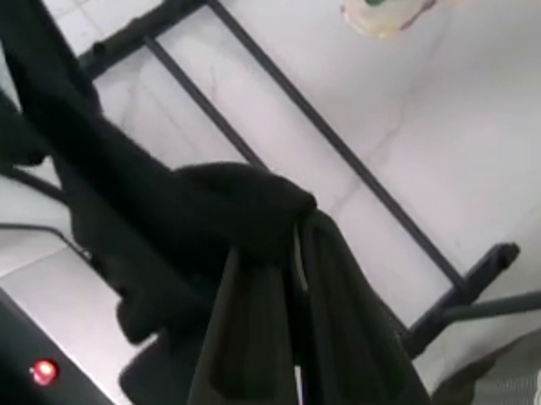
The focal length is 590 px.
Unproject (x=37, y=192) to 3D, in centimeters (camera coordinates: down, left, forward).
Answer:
(-1.6, 37.8, 93.1)

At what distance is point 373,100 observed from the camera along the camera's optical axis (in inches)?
44.17

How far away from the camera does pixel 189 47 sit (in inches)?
41.73

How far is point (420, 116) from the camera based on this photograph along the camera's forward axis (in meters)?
1.137

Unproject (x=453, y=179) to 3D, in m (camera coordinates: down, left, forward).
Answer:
(-0.041, -0.337, 1.119)

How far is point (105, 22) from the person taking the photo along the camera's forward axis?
3.396 feet

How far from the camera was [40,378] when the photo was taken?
0.630 meters

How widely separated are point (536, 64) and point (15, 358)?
3.641 feet

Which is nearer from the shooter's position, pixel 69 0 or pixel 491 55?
pixel 69 0

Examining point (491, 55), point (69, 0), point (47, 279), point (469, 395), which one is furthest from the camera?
point (491, 55)

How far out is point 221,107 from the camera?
41.15 inches

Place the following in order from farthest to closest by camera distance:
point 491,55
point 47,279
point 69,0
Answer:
point 491,55, point 69,0, point 47,279

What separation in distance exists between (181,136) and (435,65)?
1.698ft

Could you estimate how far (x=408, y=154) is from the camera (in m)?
1.110

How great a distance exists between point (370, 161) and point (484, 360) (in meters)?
0.390

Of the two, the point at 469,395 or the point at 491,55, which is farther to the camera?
the point at 491,55

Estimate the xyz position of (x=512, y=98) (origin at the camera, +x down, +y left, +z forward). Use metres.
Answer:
(-0.203, -0.474, 1.198)

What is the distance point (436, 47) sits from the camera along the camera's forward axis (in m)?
1.185

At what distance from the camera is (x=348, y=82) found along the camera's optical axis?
111.9 cm

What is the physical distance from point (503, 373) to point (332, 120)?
0.519 m

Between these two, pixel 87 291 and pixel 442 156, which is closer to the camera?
pixel 87 291

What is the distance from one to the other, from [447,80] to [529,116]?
7.08 inches

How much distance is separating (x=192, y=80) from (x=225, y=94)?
6.2 centimetres
